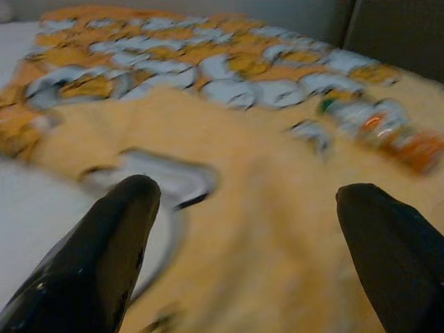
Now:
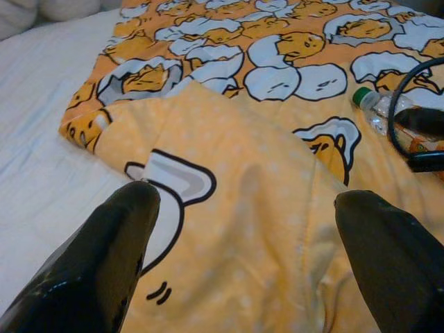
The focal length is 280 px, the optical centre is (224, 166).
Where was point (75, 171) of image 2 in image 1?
[3, 186]
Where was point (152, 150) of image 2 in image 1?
[120, 152]
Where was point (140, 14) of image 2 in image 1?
[66, 28]
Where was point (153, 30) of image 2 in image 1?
[86, 43]
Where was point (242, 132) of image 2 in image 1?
[234, 126]
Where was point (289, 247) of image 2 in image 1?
[313, 239]
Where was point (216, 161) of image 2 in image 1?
[210, 157]
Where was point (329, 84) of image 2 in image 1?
[288, 95]
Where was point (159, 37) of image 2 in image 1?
[96, 50]
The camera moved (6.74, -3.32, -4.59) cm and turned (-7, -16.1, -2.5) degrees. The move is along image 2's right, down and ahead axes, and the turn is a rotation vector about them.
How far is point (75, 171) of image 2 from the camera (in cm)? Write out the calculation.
In image 1: (3, 186)
Lens distortion: small
With the camera's turn undone = (3, 186) rotated by (7, 16.1, 2.5) degrees = (110, 144)
Parallax in x = 110 - 75 = 35 px
Pixels from centre = 110 - 224 = -114 px
Depth = (focal length * move right - pixels from centre * move ahead) / parallax = (280 * 6.74 - (-114) * (-4.59)) / 35 = (1887.2 - 523.26) / 35 = 1363.94 / 35 = 39.0 cm
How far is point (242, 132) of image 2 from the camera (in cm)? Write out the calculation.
In image 1: (234, 126)
Lens distortion: small
With the camera's turn undone = (234, 126) rotated by (7, 16.1, 2.5) degrees = (320, 89)
Parallax in x = 320 - 242 = 78 px
Pixels from centre = 320 - 224 = 96 px
Depth = (focal length * move right - pixels from centre * move ahead) / parallax = (280 * 6.74 - 96 * (-4.59)) / 78 = (1887.2 - (-440.64)) / 78 = 2327.84 / 78 = 29.8 cm
